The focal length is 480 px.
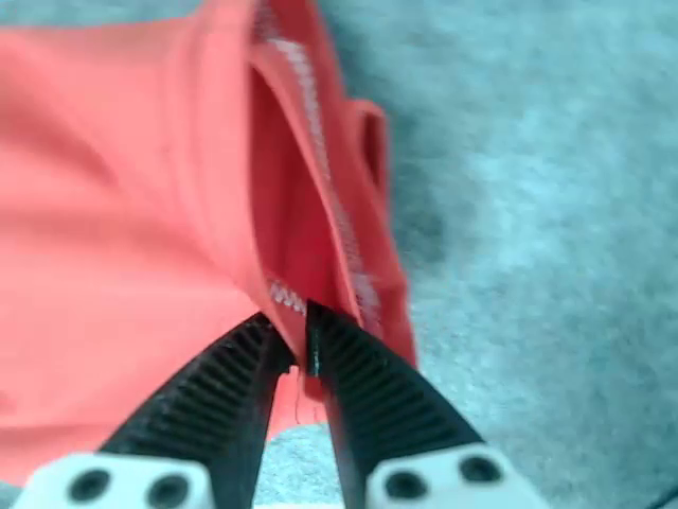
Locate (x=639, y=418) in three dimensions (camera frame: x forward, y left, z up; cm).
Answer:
(21.1, -13.4, -7.4)

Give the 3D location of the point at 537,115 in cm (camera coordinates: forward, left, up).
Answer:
(14.9, -6.3, 4.1)

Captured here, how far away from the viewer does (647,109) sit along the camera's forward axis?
14.6cm

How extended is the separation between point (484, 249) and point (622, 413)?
10.7 centimetres

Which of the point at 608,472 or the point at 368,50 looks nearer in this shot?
the point at 368,50

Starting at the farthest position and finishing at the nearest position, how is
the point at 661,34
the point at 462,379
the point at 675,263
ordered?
the point at 462,379 → the point at 675,263 → the point at 661,34

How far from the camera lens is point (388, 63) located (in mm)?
142

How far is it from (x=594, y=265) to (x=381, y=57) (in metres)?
0.107

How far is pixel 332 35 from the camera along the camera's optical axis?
0.453 feet

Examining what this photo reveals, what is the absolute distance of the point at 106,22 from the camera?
13.9 centimetres

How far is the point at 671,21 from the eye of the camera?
0.133 m

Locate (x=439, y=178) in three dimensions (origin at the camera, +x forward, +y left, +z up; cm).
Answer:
(16.0, -3.6, 2.3)

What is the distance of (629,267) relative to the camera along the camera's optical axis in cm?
17.4

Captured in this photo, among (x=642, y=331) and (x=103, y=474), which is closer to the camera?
(x=103, y=474)

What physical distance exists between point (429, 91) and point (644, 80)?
2.47 inches

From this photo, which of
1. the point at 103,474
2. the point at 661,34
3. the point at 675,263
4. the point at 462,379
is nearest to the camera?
the point at 103,474

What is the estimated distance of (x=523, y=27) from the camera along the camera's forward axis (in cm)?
13.6

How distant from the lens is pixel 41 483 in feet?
0.234

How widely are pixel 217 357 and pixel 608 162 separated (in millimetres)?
134

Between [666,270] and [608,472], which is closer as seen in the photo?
[666,270]

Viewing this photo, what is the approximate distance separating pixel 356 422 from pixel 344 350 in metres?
0.023

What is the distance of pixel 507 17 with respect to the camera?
134 millimetres

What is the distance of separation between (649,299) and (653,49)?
0.091 m
